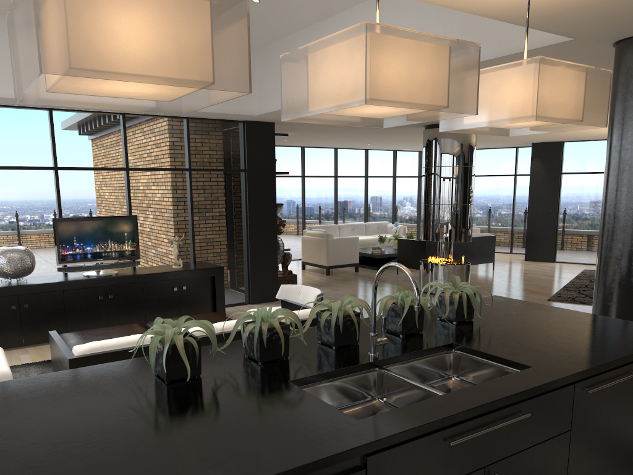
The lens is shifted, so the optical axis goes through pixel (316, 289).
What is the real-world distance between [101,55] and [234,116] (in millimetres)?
6458

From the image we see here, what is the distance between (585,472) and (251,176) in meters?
6.66

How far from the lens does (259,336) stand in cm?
221

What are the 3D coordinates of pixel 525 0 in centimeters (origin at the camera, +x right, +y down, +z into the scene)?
(110, -152, 287)

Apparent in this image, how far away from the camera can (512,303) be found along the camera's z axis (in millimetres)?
3330

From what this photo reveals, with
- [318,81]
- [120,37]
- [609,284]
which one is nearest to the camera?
[120,37]

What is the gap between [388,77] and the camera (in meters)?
1.81

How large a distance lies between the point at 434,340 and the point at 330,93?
1.23 m

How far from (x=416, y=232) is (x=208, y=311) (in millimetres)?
9584

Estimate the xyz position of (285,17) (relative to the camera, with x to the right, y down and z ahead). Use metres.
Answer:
(-0.34, -3.02, 6.04)

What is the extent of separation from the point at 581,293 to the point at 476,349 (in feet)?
24.8

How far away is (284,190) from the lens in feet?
42.9

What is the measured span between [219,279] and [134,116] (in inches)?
94.2

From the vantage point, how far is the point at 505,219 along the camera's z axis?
14.4 m

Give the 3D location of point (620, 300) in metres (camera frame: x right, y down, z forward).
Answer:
(2.15, 0.08, 3.86)

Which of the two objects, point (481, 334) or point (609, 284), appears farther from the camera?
point (609, 284)

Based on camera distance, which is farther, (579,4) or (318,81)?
(579,4)

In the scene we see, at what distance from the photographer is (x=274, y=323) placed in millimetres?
2200

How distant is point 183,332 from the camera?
212 cm

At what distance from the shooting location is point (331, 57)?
1.90 meters

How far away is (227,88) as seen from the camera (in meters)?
1.51

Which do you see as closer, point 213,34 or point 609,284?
point 213,34

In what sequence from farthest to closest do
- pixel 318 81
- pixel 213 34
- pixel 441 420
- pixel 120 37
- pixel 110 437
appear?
pixel 318 81
pixel 441 420
pixel 110 437
pixel 213 34
pixel 120 37
